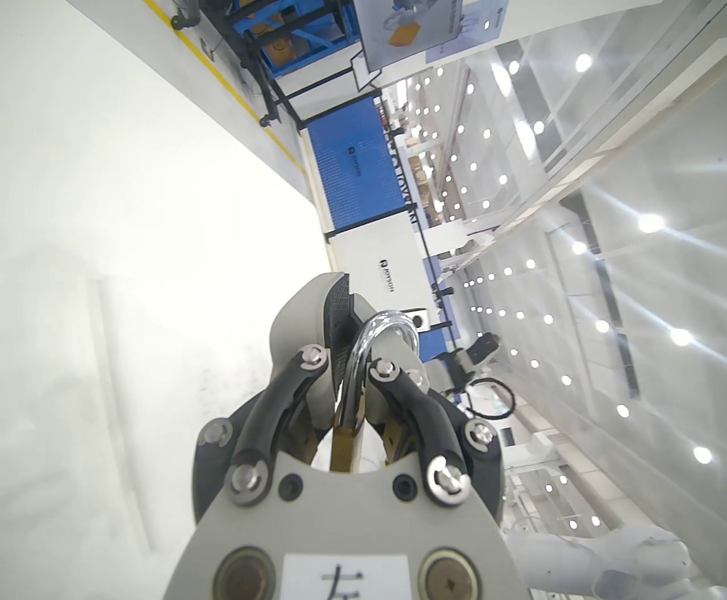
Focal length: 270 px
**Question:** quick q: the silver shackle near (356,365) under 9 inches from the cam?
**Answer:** yes

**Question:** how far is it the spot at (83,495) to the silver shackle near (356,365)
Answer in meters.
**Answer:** 0.186 meters

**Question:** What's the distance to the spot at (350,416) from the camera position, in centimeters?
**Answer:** It's about 10.2 centimeters away.

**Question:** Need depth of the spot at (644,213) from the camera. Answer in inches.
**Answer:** 124.4 inches from the camera.

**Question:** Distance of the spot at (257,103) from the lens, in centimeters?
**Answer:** 232.5 centimeters.

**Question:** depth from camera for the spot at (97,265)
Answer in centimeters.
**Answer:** 18.2 centimeters, roughly.

